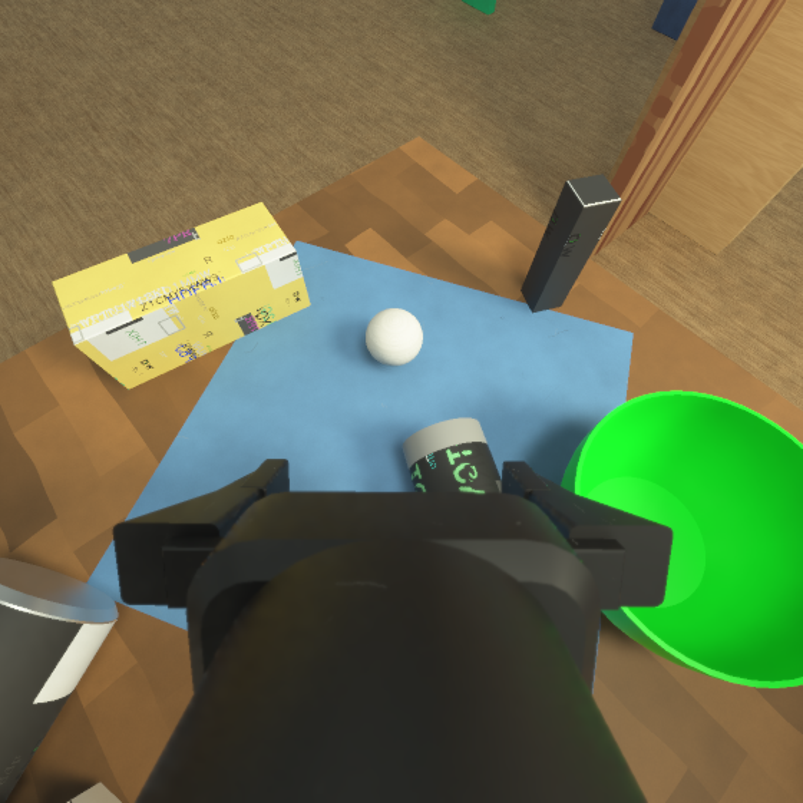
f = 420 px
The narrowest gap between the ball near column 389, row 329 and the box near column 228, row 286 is 2.3 inches.
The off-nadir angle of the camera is 26°.
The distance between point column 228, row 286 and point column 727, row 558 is 13.4 inches.
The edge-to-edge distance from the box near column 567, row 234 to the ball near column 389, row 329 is 3.7 inches.
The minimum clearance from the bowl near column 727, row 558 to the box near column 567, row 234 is 4.3 inches.
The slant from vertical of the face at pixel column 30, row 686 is 26°.
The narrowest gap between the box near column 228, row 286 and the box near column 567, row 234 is 6.6 inches.
